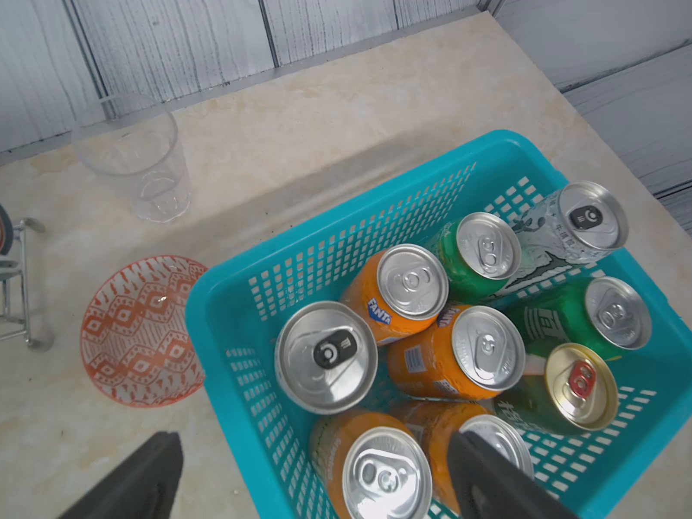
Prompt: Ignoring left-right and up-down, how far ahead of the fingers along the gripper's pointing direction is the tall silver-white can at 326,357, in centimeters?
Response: The tall silver-white can at 326,357: 5.7 cm.

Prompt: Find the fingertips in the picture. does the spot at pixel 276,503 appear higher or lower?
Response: The spot at pixel 276,503 is lower in the picture.

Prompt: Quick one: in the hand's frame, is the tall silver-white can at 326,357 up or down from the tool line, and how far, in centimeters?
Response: Shift 2.0 cm down.

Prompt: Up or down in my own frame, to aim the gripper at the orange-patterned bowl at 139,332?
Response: You'd move down.

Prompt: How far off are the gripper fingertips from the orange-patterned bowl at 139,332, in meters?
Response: About 0.229 m straight-line.

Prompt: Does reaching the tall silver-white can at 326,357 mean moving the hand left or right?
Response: I'd say right.

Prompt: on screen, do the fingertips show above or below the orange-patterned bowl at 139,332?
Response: In the shot, the fingertips are below the orange-patterned bowl at 139,332.

